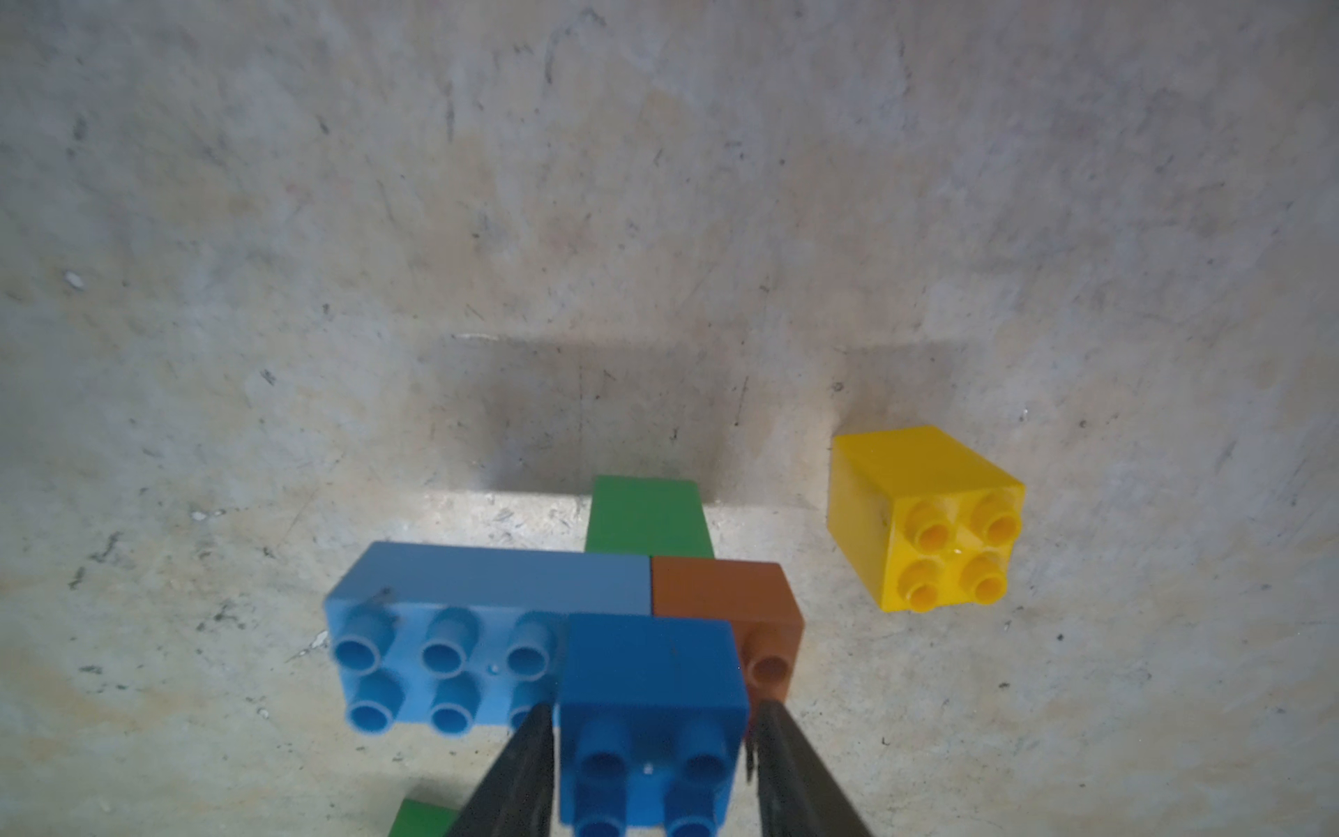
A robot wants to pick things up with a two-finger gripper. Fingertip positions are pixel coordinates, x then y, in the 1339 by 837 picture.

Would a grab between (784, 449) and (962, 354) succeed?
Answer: No

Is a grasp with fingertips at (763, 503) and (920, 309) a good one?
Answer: No

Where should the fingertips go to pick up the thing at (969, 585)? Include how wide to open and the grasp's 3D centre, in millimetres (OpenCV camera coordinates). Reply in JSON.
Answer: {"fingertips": [[823, 569], [937, 391]], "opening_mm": 60, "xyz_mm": [64, 12, 139]}

